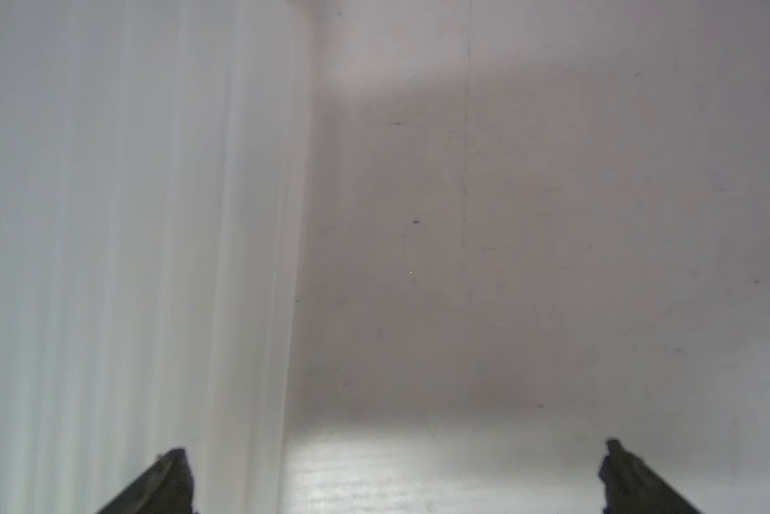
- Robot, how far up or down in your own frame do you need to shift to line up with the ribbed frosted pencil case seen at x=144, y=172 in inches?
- Nudge it 2.0in up.
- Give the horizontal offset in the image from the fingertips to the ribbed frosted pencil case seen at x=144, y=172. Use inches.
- Close to 2.7in to the left.
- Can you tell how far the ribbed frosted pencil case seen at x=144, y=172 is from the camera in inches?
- Estimated at 4.6in.
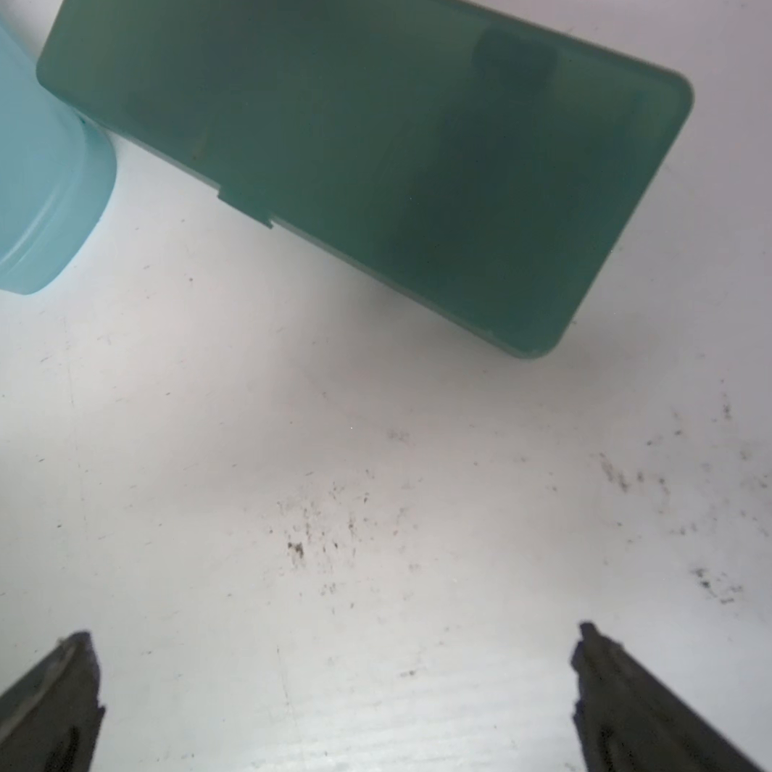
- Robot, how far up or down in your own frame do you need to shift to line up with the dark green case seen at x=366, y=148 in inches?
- Nudge it 3.2in up.
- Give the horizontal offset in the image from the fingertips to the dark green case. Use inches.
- Close to 0.4in to the right.
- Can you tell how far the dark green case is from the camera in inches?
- Estimated at 5.3in.
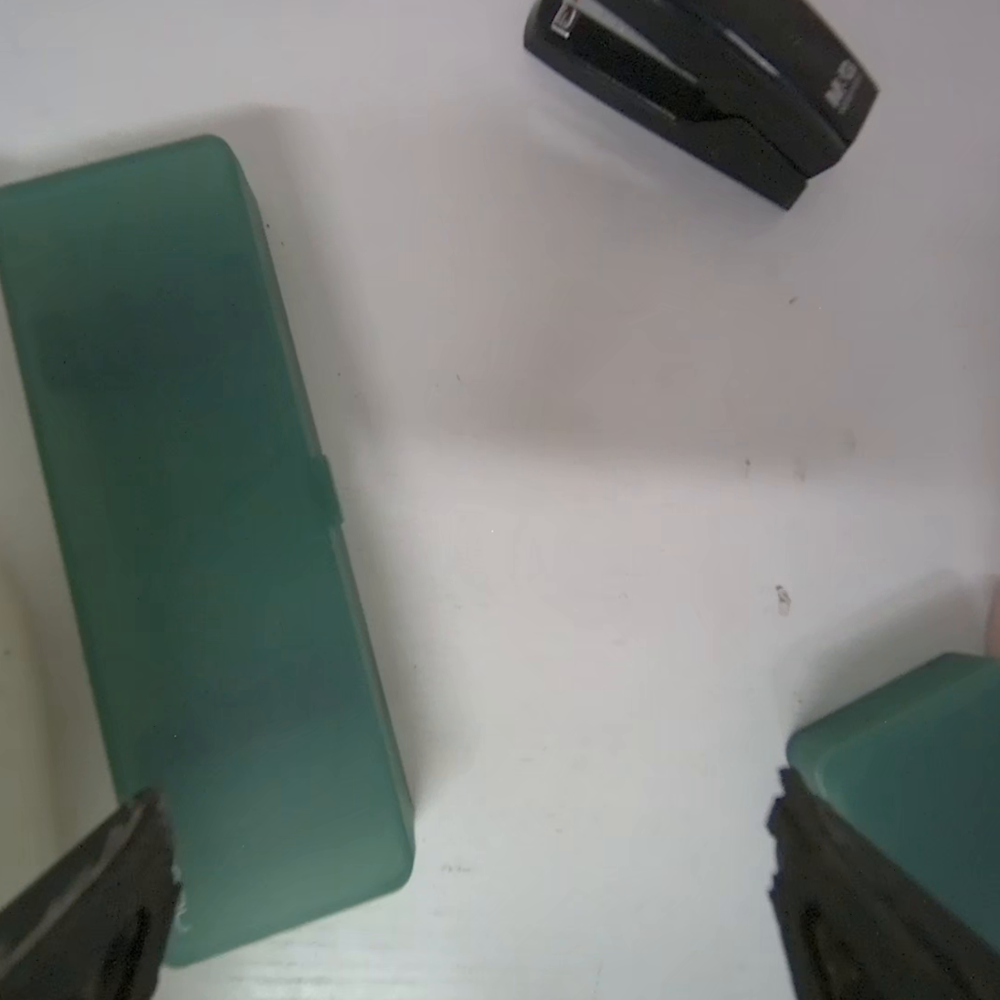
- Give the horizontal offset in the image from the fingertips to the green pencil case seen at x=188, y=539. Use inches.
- Close to 2.9in to the left.
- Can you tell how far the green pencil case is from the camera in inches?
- Estimated at 6.4in.
